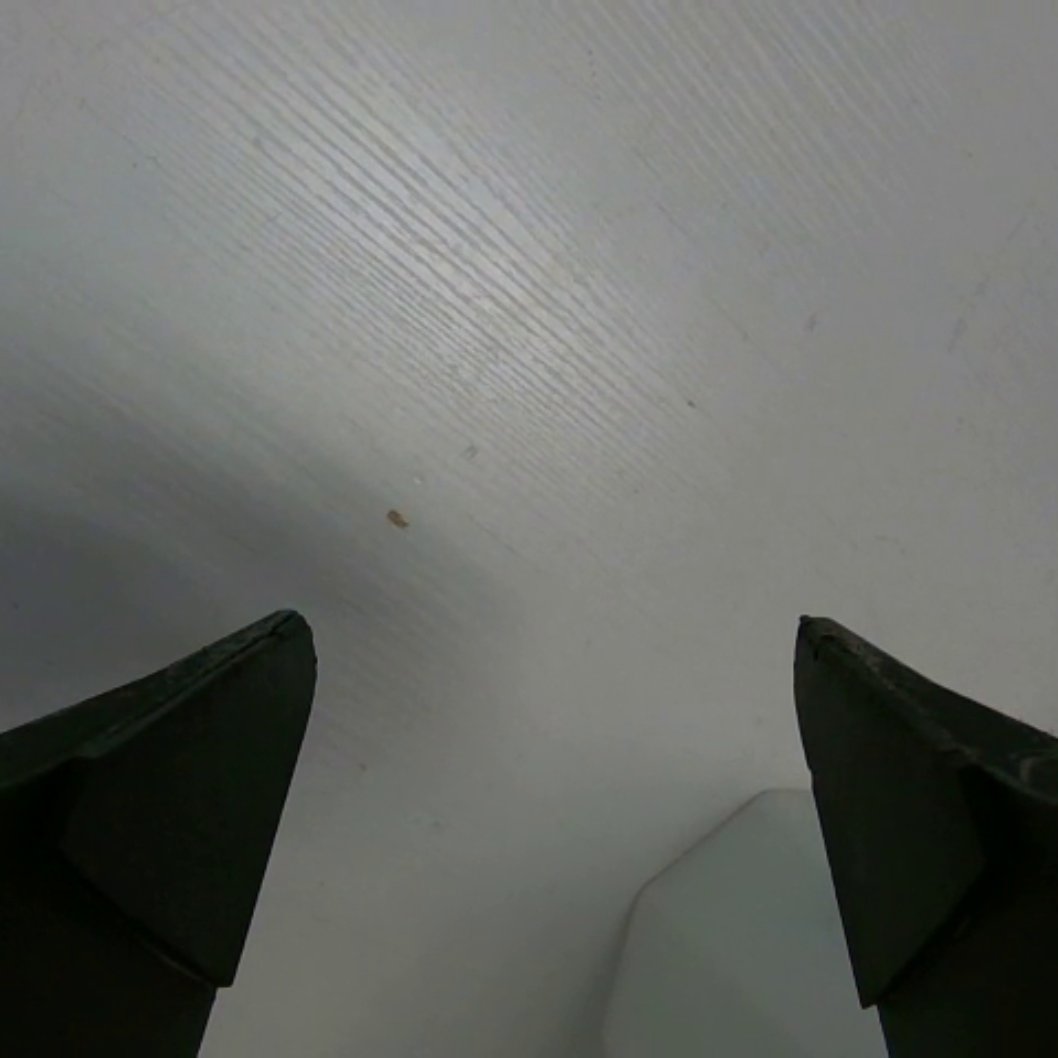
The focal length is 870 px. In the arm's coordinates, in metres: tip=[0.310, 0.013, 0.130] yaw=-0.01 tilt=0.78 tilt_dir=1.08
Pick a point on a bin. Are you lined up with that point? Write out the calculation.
Bin: pixel (741, 937)
Going straight down, the gripper lands at: (400, 518)
Offset right in the image ≈ 0.091 m
Offset up in the image ≈ -0.135 m
Image right, in the arm's axes = (cos(yaw), sin(yaw)) = (cos(-0.01), sin(-0.01)) = (1.000, -0.010)
Image up, in the arm's axes = (-sin(yaw), cos(yaw)) = (0.010, 1.000)
Move = offset right × image right + offset up × image up = 0.091 × (1.000, -0.010) + (-0.135) × (0.010, 1.000) = (0.090, -0.136) m
Goal = tip + move = (0.310, 0.013) + (0.090, -0.136) = (0.400, -0.123) m
Distance to move = √(0.090² + (-0.136)²) = 0.163 m
Lined up (within 0.02 m)? 0.163 ≥ 0.02, so no
